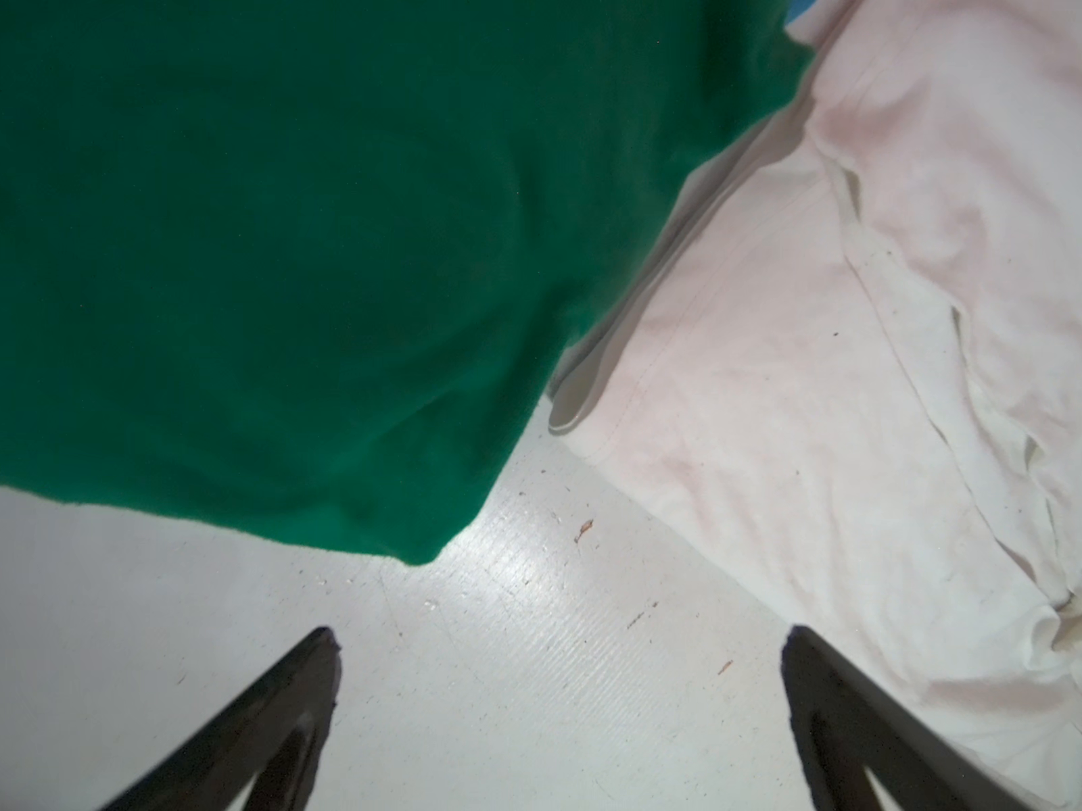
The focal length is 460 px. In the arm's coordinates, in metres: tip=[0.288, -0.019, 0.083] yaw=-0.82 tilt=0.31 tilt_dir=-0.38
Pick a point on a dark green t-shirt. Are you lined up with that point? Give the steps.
Dark green t-shirt: pixel (224, 245)
Spot straight below the gripper: (495, 480)
Offset right in the picture ≈ -0.053 m
Offset up in the picture ≈ 0.077 m
Picture right, in the arm's axes = (cos(yaw), sin(yaw)) = (cos(-0.82), sin(-0.82)) = (0.682, -0.731)
Picture up, in the arm's axes = (-sin(yaw), cos(yaw)) = (0.731, 0.682)
Move = offset right * picture right + offset up * picture up = -0.053 * (0.682, -0.731) + 0.077 * (0.731, 0.682) = (0.020, 0.091) m
Goal = tip + move = (0.288, -0.019) + (0.020, 0.091) = (0.308, 0.072) m
Length of the move = sqrt(0.020^2 + 0.091^2) = 0.093 m
Lined up (within 0.02 m)? 0.093 >= 0.02, so no
